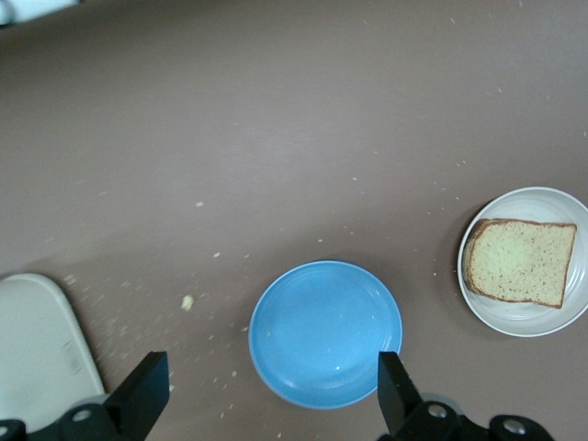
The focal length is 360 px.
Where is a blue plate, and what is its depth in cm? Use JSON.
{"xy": [323, 321], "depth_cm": 47.6}
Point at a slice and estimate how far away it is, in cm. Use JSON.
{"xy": [515, 259], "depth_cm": 46.1}
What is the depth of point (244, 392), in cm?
48.7
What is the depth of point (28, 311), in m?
0.394
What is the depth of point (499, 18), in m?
0.457
